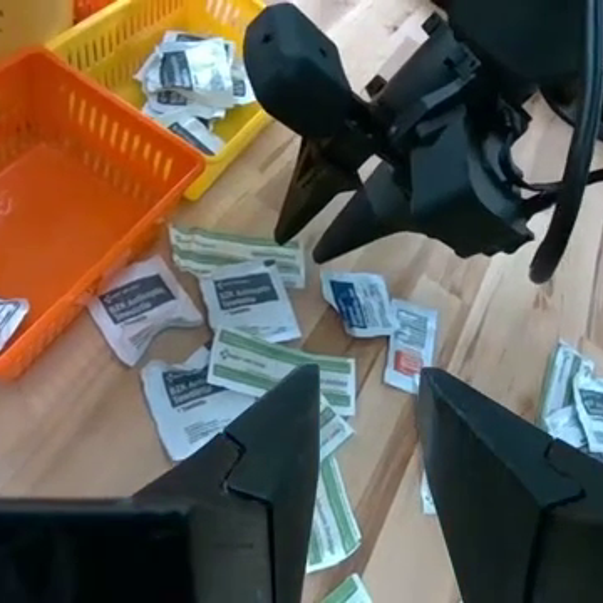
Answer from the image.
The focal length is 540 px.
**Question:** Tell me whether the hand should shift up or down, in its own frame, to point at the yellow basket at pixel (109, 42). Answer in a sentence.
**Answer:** In gripper coordinates, pointing straight at the yellow basket at pixel (109, 42) requires the gripper to move up.

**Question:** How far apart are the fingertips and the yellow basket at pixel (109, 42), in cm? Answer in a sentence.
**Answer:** The gap between the jaw tips and the yellow basket at pixel (109, 42) is about 31.9 centimeters.

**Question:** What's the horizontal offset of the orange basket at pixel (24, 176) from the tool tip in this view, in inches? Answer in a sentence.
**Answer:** The side-to-side move that centers the gripper on the orange basket at pixel (24, 176) is 7.1 inches left.

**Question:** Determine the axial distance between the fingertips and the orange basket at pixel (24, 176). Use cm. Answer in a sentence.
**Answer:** The along-axis distance from the fingertips to the orange basket at pixel (24, 176) works out to 21.6 centimeters.

